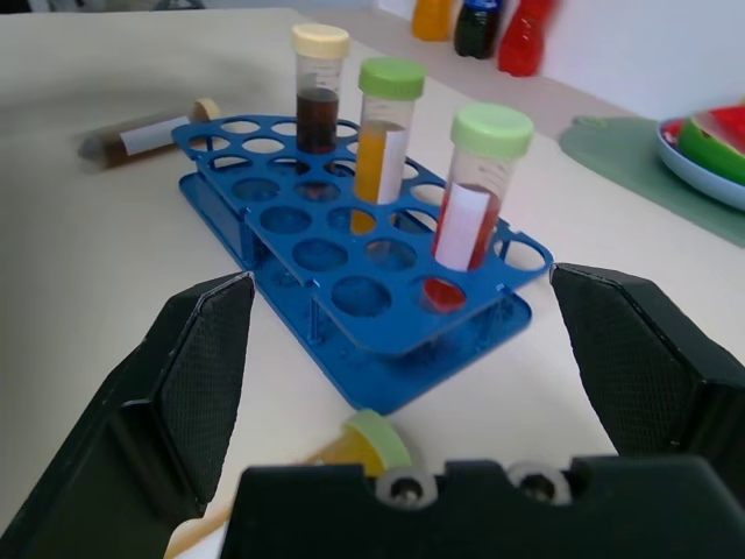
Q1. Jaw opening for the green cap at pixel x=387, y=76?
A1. About 1.3 inches

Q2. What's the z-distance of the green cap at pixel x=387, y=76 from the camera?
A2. About 9.0 inches

